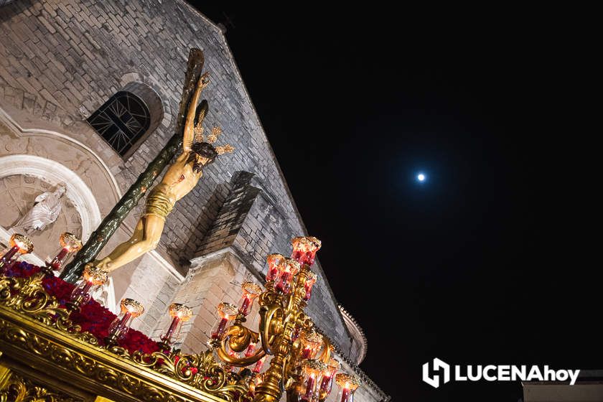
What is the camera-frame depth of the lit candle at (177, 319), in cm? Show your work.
Edges: (190, 307), (163, 345)
Actual span across the line of sight ≈ 39.7 cm
Span in the image = √((190 - 163)² + (345 - 307)²) = 47 px
Focal length ≈ 400 px
Depth = focal length × actual span / span in the image = 400 × 39.7 / 47 = 337.9 cm
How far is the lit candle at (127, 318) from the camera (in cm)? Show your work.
Edges: (133, 299), (113, 344)
Actual span across the line of sight ≈ 37.6 cm
Span in the image = √((133 - 113)² + (344 - 299)²) = 49 px
Depth = focal length × actual span / span in the image = 400 × 37.6 / 49 = 306.9 cm
